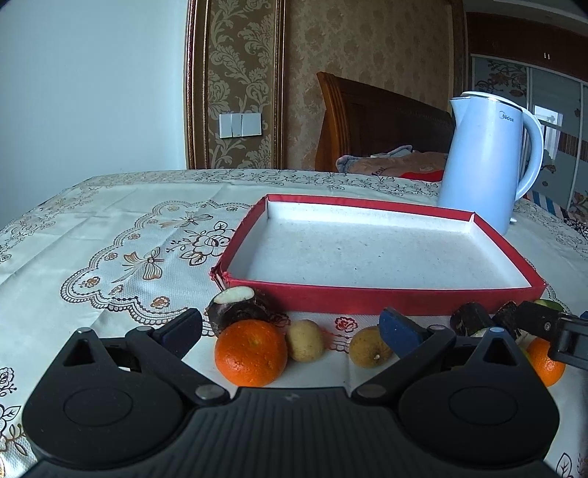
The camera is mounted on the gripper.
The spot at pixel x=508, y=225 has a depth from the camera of 38.5 cm.
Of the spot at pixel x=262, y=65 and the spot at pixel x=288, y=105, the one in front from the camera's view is the spot at pixel x=262, y=65.
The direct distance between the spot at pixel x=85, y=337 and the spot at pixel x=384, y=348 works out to 16.5 cm.
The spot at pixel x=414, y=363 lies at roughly 7.0 cm from the camera.
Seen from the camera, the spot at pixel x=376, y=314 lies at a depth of 21.5 cm.
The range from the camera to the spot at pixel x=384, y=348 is 16.3 cm.
